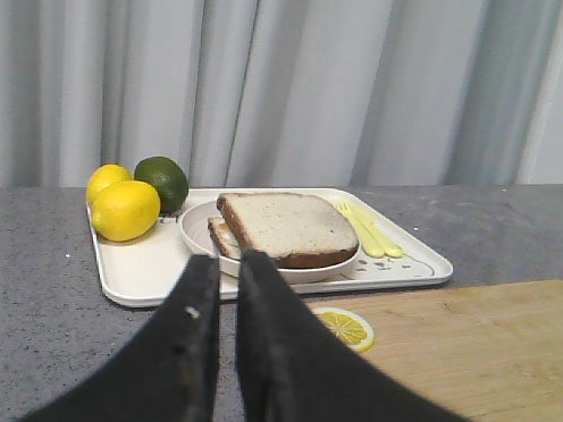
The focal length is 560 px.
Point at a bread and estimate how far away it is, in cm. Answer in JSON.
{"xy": [295, 228], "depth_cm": 57.8}
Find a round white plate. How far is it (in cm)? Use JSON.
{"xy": [194, 220], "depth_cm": 65.5}
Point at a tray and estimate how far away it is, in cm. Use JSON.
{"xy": [141, 269], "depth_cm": 55.3}
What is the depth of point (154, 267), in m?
0.56
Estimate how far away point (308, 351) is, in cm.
7.7
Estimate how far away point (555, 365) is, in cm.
44.4
